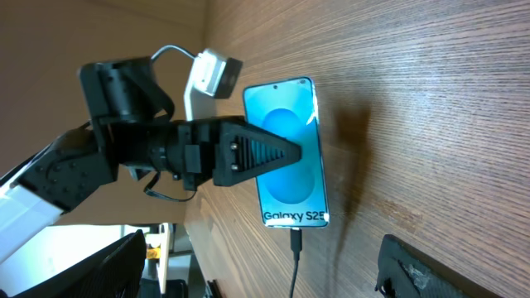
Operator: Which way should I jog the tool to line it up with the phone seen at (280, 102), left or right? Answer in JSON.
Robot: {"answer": "right"}
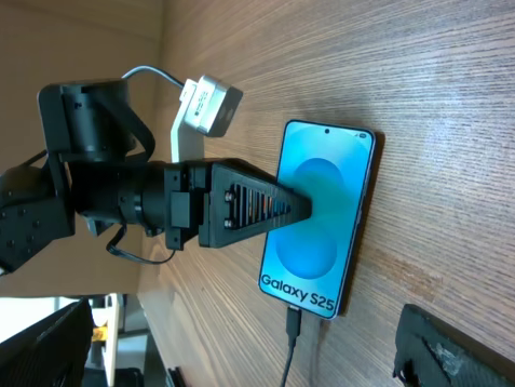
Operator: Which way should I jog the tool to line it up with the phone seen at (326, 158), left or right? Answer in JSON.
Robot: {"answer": "right"}
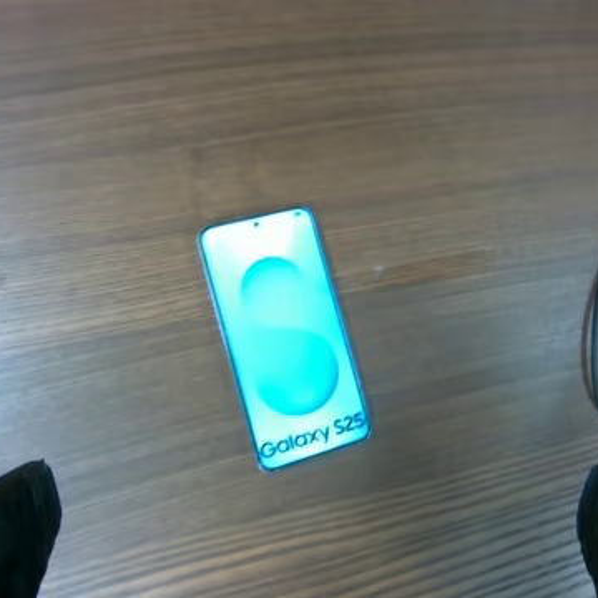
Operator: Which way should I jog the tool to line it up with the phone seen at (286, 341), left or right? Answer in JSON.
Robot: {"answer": "left"}
